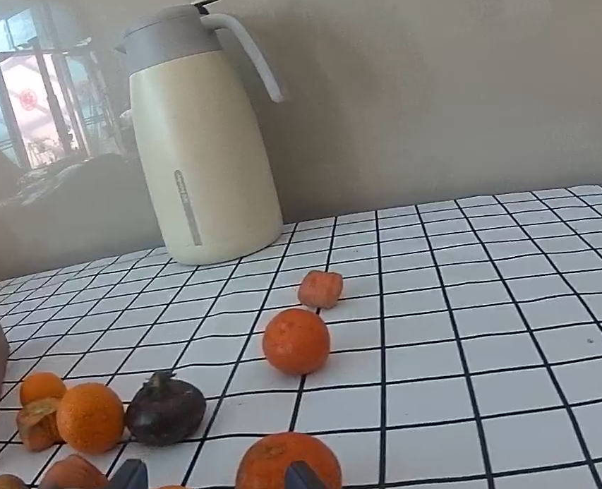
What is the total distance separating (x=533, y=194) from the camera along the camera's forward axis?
22.31 inches

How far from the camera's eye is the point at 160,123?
504 millimetres

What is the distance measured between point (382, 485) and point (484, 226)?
1.124ft

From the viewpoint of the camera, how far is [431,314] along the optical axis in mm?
344

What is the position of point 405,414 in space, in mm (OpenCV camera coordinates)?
(53, 82, 248)

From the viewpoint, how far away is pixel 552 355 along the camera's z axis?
0.27 m

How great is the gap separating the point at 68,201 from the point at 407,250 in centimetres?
47.8

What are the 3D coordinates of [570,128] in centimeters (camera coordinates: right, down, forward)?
(32.9, -15.3, 57.3)

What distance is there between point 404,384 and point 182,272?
32.1cm

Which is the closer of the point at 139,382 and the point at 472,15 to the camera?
the point at 139,382

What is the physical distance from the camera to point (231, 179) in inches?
20.45

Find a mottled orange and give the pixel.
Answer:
(278, 479)

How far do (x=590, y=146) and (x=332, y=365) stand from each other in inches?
18.78

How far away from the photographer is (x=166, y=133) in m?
0.50

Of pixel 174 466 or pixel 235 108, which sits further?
pixel 235 108

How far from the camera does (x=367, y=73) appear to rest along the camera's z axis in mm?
593

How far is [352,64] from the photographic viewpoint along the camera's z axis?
1.941 feet

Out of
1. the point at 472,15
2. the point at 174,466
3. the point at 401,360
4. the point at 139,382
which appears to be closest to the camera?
the point at 174,466
